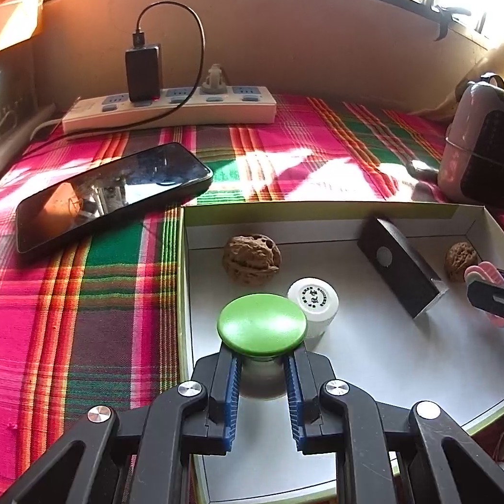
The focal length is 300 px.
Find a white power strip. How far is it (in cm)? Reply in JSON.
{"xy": [165, 103], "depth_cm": 29.1}
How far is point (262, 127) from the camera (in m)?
0.32
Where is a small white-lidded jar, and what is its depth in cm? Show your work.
Pixel: (313, 304)
Opposite edges: (304, 277), (326, 329)
Size in the image = sqrt((326 - 304)**2 + (329 - 277)**2) = 56 px
Physical size ~ 2.9 cm
Distance from the camera = focal length * physical size / size in the image = 300 * 2.9 / 56 = 15.5 cm
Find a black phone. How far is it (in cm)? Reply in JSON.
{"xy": [110, 195], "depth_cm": 19.7}
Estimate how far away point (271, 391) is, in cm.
10.4
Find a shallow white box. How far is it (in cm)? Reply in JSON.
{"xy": [405, 376], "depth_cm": 13.9}
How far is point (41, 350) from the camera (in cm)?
12.6
